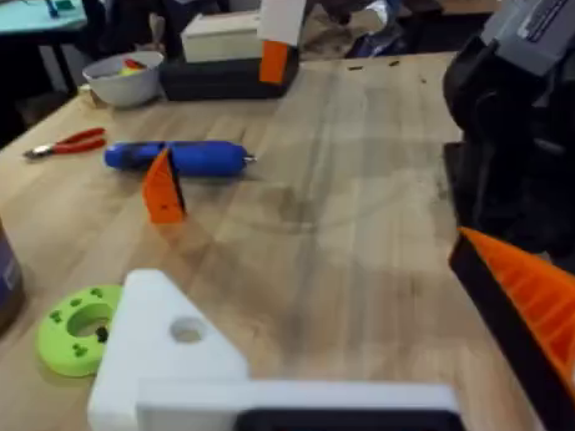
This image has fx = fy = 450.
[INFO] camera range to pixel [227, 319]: 387mm
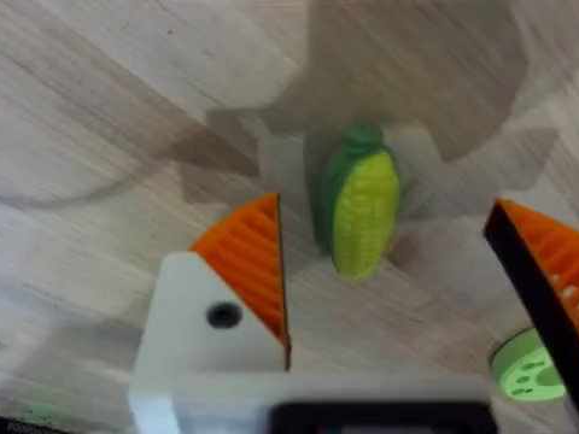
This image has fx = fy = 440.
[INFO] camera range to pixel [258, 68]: 180mm
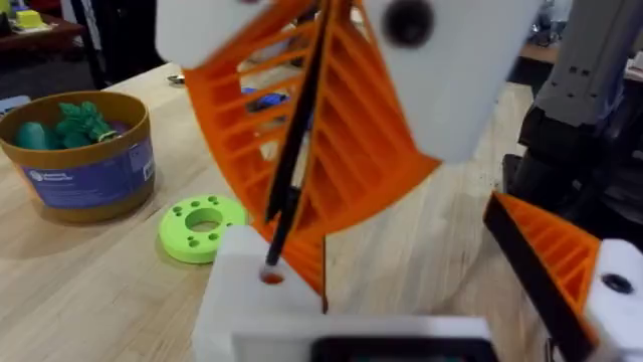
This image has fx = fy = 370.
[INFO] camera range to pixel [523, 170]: 455mm
